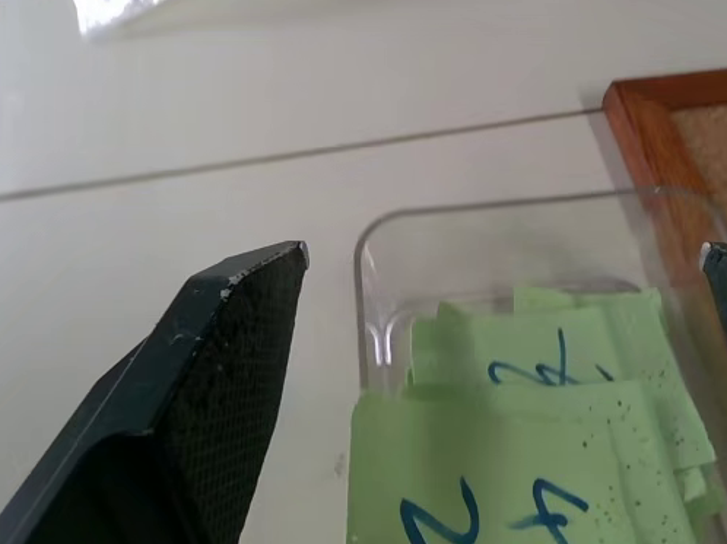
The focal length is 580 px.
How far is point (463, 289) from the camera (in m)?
0.20
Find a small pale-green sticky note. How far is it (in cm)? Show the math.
Pixel: (459, 486)
Edge pixels: (351, 480), (619, 480)
Size in pixels = 619 − 351 = 268 px
Actual size ≈ 6.8 cm
Depth = focal length × actual size ÷ size in pixels = 580 × 6.8 ÷ 268 = 14.7 cm
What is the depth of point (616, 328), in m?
0.17
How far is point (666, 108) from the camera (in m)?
0.23
